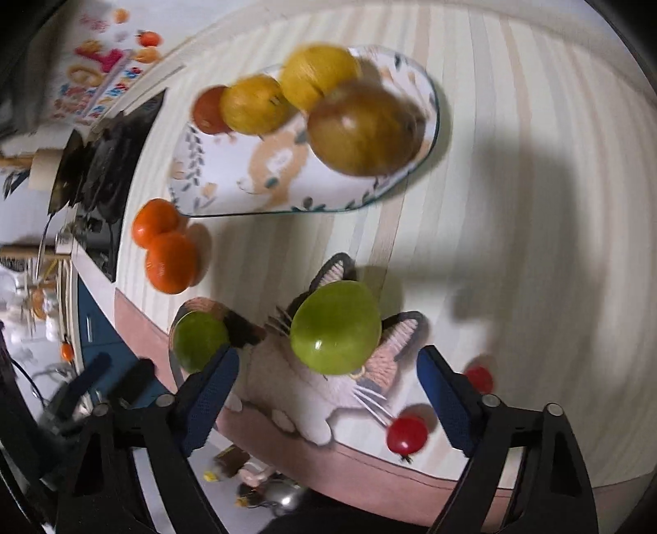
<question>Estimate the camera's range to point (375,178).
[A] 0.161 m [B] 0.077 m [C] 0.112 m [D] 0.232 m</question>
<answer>[A] 0.161 m</answer>
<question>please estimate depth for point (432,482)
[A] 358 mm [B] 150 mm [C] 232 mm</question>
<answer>[B] 150 mm</answer>
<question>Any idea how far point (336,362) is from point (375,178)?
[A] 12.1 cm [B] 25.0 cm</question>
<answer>[A] 12.1 cm</answer>
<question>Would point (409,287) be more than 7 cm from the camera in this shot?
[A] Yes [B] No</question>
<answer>[A] Yes</answer>
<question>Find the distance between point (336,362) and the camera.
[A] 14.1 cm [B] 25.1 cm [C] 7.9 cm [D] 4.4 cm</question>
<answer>[A] 14.1 cm</answer>
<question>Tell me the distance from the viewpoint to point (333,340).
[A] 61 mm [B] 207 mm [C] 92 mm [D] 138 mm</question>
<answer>[D] 138 mm</answer>
